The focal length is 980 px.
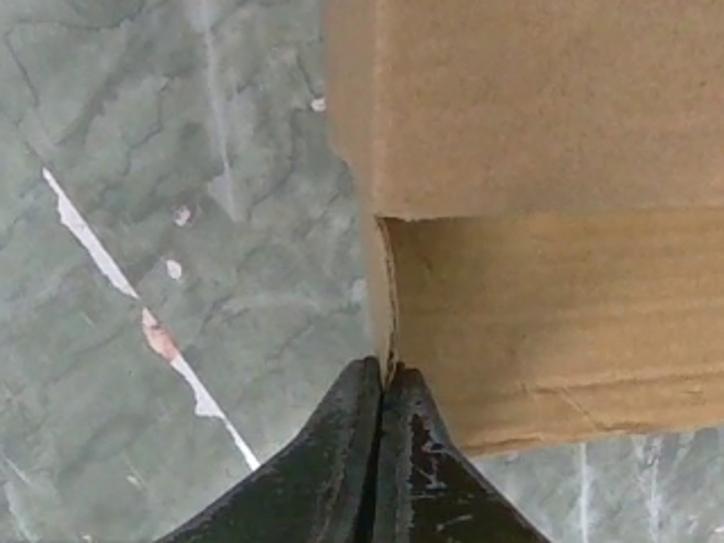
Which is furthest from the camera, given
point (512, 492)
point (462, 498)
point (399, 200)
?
point (512, 492)

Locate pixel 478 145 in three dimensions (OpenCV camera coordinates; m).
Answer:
(0.014, -0.014, 0.112)

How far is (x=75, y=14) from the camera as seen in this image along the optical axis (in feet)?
0.499

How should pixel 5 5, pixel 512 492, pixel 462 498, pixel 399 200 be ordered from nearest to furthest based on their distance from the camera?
pixel 462 498 < pixel 399 200 < pixel 5 5 < pixel 512 492

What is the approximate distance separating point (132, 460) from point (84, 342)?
23 millimetres

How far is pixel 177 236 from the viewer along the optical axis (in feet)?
0.537

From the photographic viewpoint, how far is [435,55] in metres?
0.109

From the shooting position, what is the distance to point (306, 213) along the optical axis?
165mm

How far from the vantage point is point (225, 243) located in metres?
0.165

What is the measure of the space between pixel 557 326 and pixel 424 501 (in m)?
0.073

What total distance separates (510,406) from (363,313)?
0.030 m

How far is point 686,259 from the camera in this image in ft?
0.519

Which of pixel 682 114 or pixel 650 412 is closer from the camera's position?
pixel 682 114

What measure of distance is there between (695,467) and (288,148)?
0.101 meters

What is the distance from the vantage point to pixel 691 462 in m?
0.188

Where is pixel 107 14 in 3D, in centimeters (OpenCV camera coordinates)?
(-3.9, -3.9, 15.3)

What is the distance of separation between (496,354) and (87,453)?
0.239 ft

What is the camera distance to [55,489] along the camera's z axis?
0.570 ft

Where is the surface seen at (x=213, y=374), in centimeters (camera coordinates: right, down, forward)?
(-2.5, 1.8, 17.1)

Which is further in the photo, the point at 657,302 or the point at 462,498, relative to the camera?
the point at 657,302

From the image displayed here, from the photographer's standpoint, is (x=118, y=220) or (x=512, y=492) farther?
(x=512, y=492)

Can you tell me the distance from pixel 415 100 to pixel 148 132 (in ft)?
0.206

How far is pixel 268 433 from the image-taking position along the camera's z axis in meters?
0.176
